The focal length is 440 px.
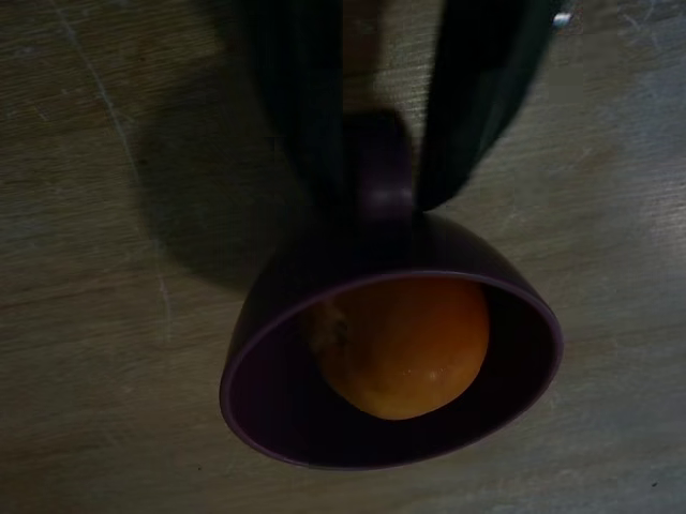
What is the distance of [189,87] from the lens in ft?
0.403

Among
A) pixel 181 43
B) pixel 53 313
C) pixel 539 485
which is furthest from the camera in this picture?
pixel 539 485

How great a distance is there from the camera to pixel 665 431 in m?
0.240

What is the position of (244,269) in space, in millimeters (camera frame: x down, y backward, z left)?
(7, -160, 36)

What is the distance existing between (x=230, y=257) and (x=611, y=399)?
0.205 meters

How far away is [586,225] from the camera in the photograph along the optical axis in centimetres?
16.0

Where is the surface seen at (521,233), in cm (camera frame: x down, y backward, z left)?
(-0.6, -16.0, -6.5)

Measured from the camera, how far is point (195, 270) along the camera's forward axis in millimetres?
159

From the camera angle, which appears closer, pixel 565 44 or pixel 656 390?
pixel 565 44

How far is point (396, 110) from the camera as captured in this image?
0.400ft

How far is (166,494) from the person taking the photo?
0.772 ft

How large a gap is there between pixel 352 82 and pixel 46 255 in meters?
0.119

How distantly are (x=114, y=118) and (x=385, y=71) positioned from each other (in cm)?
7.9

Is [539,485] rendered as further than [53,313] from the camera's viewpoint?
Yes

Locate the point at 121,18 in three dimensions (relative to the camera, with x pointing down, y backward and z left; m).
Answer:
(-0.060, -0.113, 0.057)

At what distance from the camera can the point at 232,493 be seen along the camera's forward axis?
24.2 cm

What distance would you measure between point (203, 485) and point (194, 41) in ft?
0.730

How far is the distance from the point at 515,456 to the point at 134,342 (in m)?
0.210

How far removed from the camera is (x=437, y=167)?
75 millimetres

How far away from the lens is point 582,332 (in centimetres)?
19.3

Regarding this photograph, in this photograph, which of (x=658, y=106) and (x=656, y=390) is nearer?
(x=658, y=106)

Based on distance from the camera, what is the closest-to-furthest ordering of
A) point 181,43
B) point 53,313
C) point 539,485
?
point 181,43, point 53,313, point 539,485

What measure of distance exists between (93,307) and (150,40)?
0.102 m
